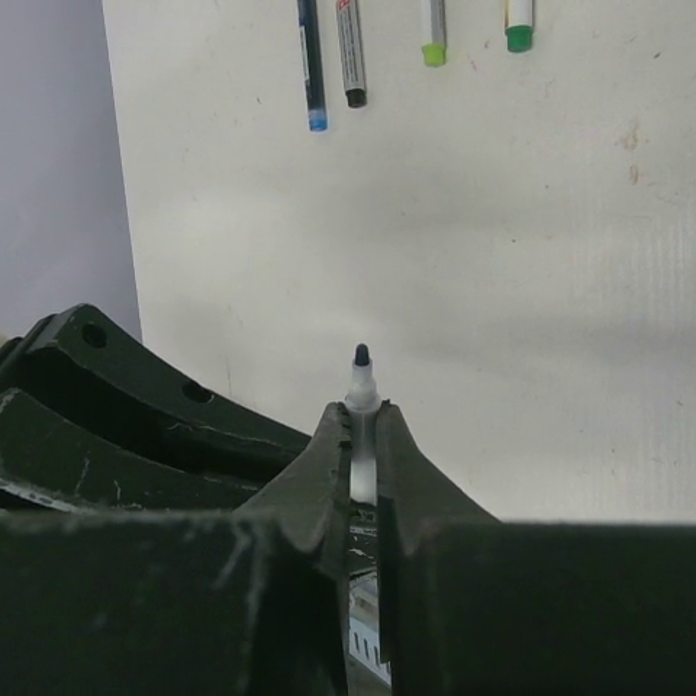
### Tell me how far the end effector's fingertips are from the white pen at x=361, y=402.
From the end effector fingertips to the white pen at x=361, y=402 it is 0.6 inches.

